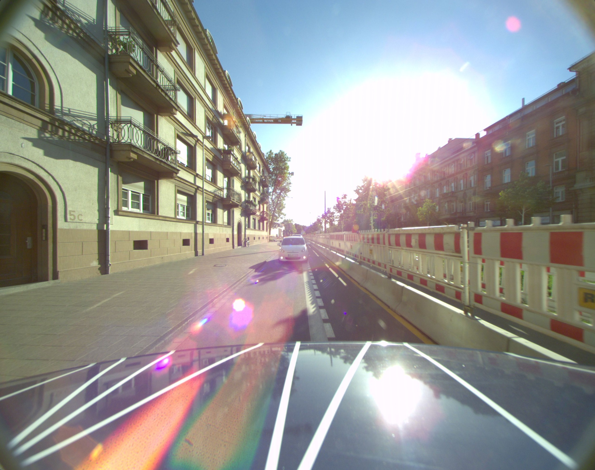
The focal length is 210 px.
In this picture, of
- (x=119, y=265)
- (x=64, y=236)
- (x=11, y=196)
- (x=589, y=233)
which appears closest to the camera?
(x=11, y=196)

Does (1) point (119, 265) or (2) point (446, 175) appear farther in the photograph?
(2) point (446, 175)

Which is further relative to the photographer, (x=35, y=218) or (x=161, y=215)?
(x=161, y=215)

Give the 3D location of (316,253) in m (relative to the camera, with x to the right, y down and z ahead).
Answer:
(1.55, 1.40, 17.69)

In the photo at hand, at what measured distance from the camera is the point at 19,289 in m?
5.42

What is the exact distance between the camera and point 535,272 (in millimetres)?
1752

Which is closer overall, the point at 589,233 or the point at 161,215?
the point at 161,215

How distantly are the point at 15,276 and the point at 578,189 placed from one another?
39.6 m

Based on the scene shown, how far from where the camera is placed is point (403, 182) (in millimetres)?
69467

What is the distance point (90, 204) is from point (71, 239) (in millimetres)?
1310

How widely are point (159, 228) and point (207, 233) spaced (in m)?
5.16

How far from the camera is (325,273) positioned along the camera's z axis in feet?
29.0

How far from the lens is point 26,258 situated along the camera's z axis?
5575mm

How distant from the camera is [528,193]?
43.0ft

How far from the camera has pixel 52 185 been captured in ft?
19.3

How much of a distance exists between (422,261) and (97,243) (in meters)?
9.68

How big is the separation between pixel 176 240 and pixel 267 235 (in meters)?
30.2

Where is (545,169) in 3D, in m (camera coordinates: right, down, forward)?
(29.07, -7.98, 24.64)

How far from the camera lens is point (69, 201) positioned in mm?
6312

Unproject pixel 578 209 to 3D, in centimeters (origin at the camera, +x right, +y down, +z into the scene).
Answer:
(2879, -288, 2152)

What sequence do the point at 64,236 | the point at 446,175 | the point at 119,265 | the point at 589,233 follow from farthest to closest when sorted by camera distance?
1. the point at 446,175
2. the point at 589,233
3. the point at 119,265
4. the point at 64,236

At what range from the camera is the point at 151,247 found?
9784mm

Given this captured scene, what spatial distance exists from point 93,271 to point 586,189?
38446 millimetres
